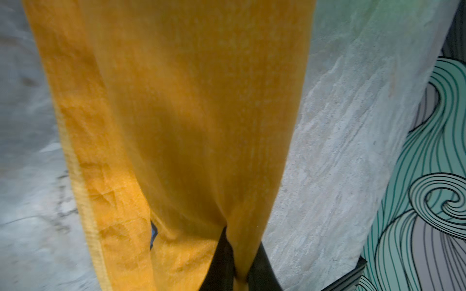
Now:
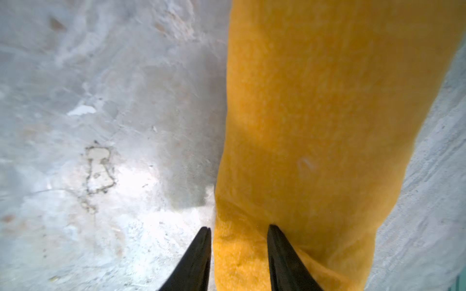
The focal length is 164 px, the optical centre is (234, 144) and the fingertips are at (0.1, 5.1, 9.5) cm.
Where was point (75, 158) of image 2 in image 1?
[47, 187]
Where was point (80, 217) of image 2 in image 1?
[52, 239]
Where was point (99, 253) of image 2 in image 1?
[72, 268]
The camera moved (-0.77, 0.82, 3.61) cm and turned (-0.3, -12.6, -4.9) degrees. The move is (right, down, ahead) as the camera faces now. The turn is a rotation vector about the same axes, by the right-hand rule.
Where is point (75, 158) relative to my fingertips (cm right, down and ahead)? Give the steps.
Match in image 1: (47, 187)
Lens distortion: small
With the camera's turn undone = (47, 187) rotated by (0.3, 12.6, 4.9) degrees = (112, 166)
Disparity in x = 112 − 75 = 37 px
Pixels from centre = 112 − 234 = -122 px
Depth = (focal length × move right − pixels from centre × move ahead) ÷ disparity = (164 × (-0.77) − (-122) × 3.61) ÷ 37 = (-126.28 − (-440.42)) ÷ 37 = 314.14 ÷ 37 = 8.5 cm
Right of the camera = (x − centre x) × depth ÷ focal length = (75 − 234) × 8.5 ÷ 164 = -8.2 cm
Down from the camera = (y − centre y) × depth ÷ focal length = (158 − 144) × 8.5 ÷ 164 = 0.7 cm
Offset = (right, down, depth) − fingertips = (-8.2, 0.7, 8.5) − (0.1, 5.1, 9.5) = (-8.3, -4.4, -1.0) cm
Is that point where the fingertips would close? no
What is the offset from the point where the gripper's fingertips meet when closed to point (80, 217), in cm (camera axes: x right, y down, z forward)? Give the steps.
Match in image 1: (52, 239)
Lens distortion: small
With the camera's turn undone = (52, 239) rotated by (0.3, 12.6, 4.9) degrees = (112, 209)
Disparity in x = 112 − 80 = 32 px
Pixels from centre = 112 − 234 = -122 px
Depth = (focal length × move right − pixels from centre × move ahead) ÷ disparity = (164 × (-0.77) − (-122) × 3.61) ÷ 32 = (-126.28 − (-440.42)) ÷ 32 = 314.14 ÷ 32 = 9.8 cm
Right of the camera ≈ -9.3 cm
Down from the camera ≈ 4.1 cm
Offset = (right, down, depth) − fingertips = (-9.3, 4.1, 9.8) − (0.1, 5.1, 9.5) = (-9.4, -1.0, 0.3) cm
Is that point where the fingertips would close? no
